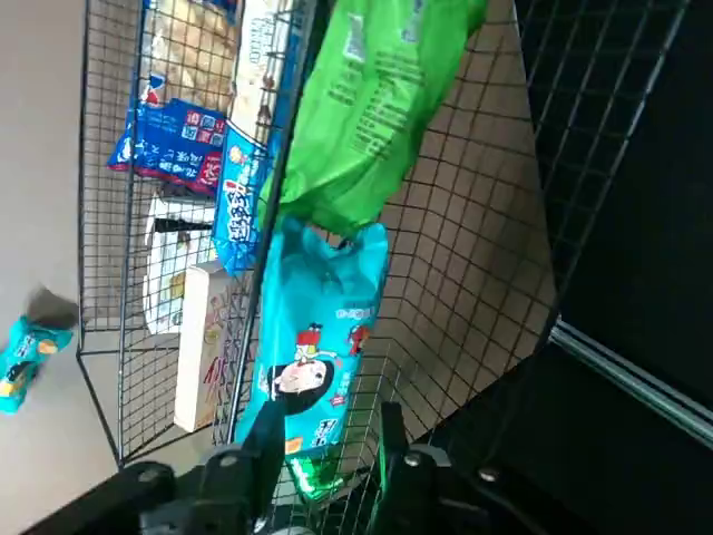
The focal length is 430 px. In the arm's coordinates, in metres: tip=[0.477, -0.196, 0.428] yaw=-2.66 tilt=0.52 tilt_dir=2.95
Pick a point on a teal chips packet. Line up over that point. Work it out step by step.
Teal chips packet: pixel (308, 333)
Spot straight below the gripper: (304, 366)
Offset right in the picture ≈ 0.003 m
Offset up in the picture ≈ 0.016 m
Picture right, in the arm's axes = (cos(yaw), sin(yaw)) = (cos(-2.66), sin(-2.66)) = (-0.886, -0.463)
Picture up, in the arm's axes = (-sin(yaw), cos(yaw)) = (0.463, -0.886)
Move = offset right × picture right + offset up × picture up = 0.003 × (-0.886, -0.463) + 0.016 × (0.463, -0.886) = (0.005, -0.016) m
Target = tip + move = (0.477, -0.196) + (0.005, -0.016) = (0.482, -0.212) m
Length of the move = √(0.005² + (-0.016)²) = 0.017 m
Already lined up (within 0.02 m)? 0.017 < 0.02, so yes
